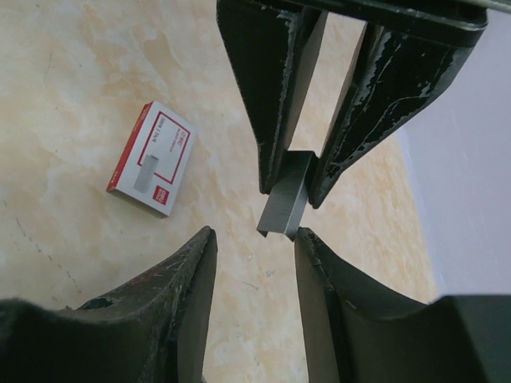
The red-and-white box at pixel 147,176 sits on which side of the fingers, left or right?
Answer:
left
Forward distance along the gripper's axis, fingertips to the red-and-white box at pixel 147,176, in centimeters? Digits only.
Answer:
6.7
